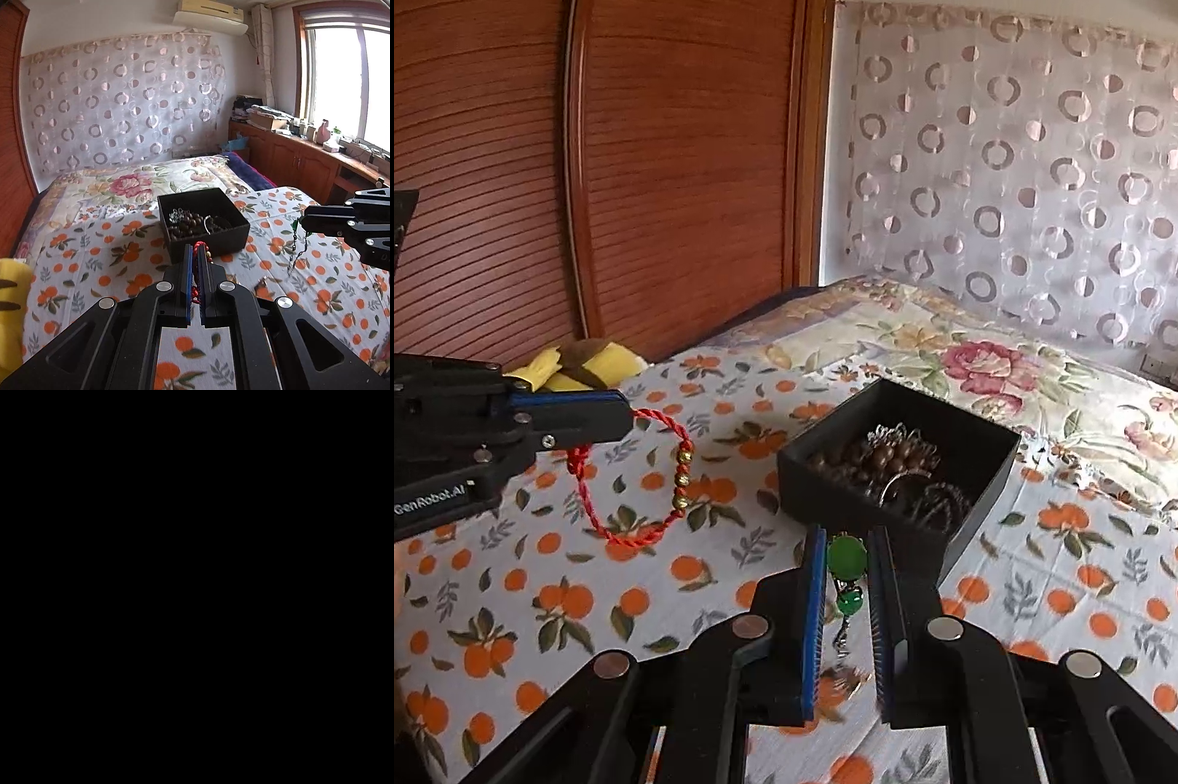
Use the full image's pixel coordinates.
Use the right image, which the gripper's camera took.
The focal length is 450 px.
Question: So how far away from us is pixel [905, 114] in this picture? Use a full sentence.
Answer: Relative to the camera, pixel [905, 114] sits at a depth of 1.804 m.

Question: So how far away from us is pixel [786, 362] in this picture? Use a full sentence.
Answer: Relative to the camera, pixel [786, 362] sits at a depth of 1.001 m.

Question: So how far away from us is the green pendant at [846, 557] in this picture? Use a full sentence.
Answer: Relative to the camera, the green pendant at [846, 557] sits at a depth of 0.114 m.

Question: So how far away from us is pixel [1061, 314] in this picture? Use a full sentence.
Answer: Relative to the camera, pixel [1061, 314] sits at a depth of 1.737 m.

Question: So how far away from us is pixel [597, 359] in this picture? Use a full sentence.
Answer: Relative to the camera, pixel [597, 359] sits at a depth of 0.660 m.

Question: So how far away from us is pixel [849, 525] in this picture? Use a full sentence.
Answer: Relative to the camera, pixel [849, 525] sits at a depth of 0.267 m.

